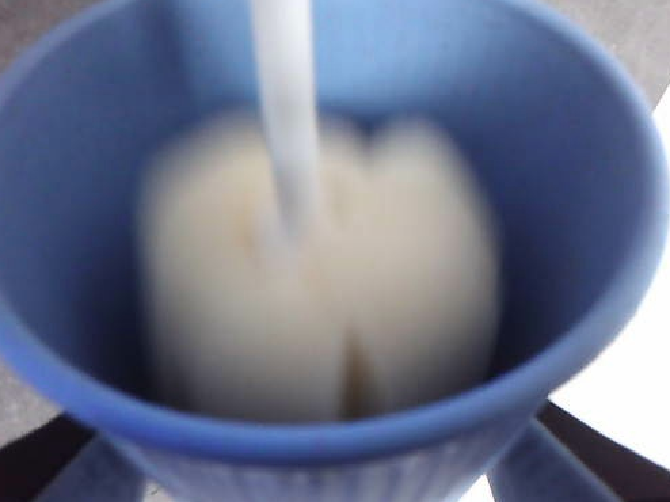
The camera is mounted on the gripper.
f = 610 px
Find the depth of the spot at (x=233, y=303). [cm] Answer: 10.6
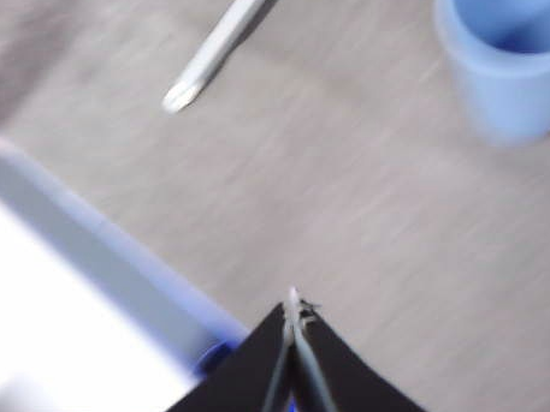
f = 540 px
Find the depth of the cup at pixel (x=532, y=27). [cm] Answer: 32.4
